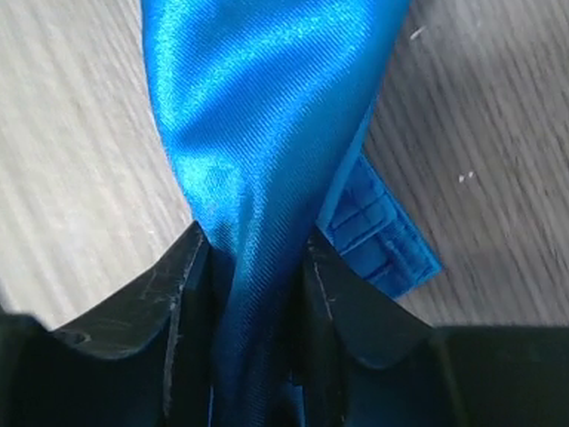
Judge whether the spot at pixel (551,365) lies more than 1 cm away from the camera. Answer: Yes
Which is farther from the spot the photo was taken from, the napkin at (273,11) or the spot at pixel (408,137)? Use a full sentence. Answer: Of the napkin at (273,11) and the spot at pixel (408,137), the one sitting further away is the spot at pixel (408,137).
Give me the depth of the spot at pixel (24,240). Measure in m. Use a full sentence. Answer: Seen from the camera, the spot at pixel (24,240) lies at a depth of 0.200 m.
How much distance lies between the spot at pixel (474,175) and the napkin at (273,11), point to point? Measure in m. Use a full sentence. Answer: The estimated distance from the napkin at (273,11) to the spot at pixel (474,175) is 0.060 m.
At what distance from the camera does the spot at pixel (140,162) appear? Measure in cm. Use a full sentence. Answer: The camera is separated from the spot at pixel (140,162) by 16.9 cm.
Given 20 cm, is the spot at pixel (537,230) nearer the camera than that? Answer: Yes
